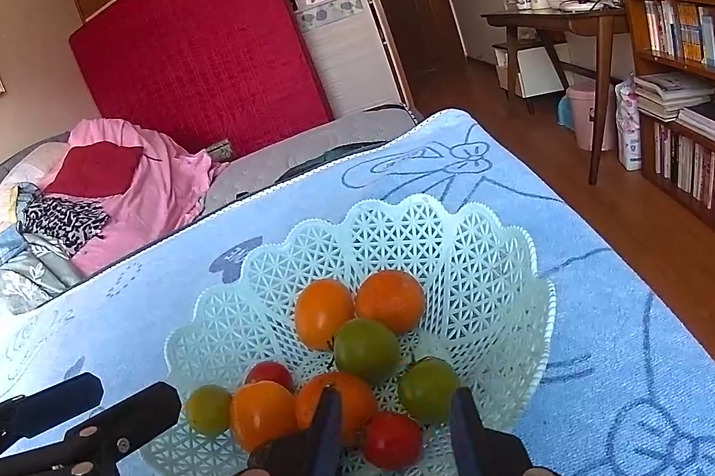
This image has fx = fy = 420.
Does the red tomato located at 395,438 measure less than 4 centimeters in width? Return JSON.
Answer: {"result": true}
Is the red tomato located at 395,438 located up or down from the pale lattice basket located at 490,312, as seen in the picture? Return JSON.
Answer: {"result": "down"}
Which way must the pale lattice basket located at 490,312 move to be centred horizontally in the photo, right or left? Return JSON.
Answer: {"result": "left"}
